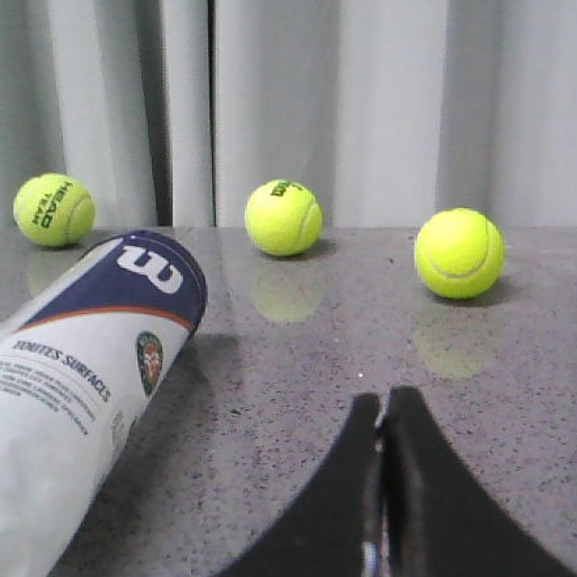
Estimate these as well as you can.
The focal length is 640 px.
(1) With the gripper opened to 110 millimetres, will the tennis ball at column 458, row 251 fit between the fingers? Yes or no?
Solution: Yes
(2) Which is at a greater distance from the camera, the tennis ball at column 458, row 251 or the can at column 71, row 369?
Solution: the tennis ball
